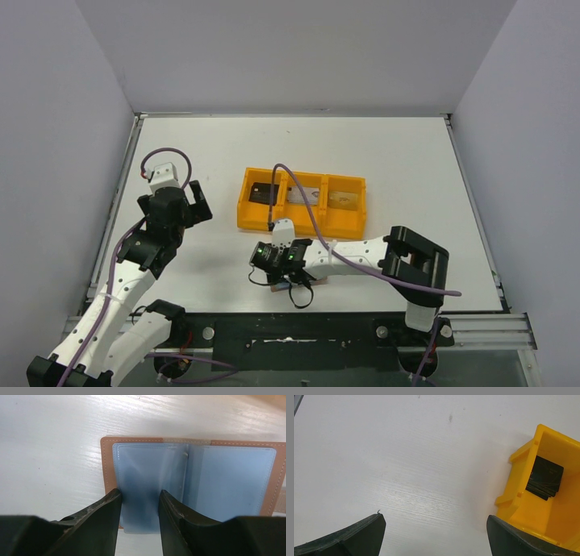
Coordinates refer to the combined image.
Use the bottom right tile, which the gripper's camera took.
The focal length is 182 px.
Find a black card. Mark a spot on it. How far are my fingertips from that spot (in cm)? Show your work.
Where the fingertips would meet: at (434, 518), depth ≈ 14.9 cm
Black card: at (546, 476), depth ≈ 33.7 cm
Ahead = object depth - fingertip depth = 33.7 - 14.9 = 18.8 cm
Right of the fingertips ≈ 20.2 cm
Down from the fingertips ≈ -5.5 cm
Straight-line distance = √(ahead² + right² + down²) = √(18.8² + 20.2² + (-5.5)²) = 28.1 cm
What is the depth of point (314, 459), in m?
0.31
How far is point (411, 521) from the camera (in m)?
0.31
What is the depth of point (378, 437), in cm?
32.9
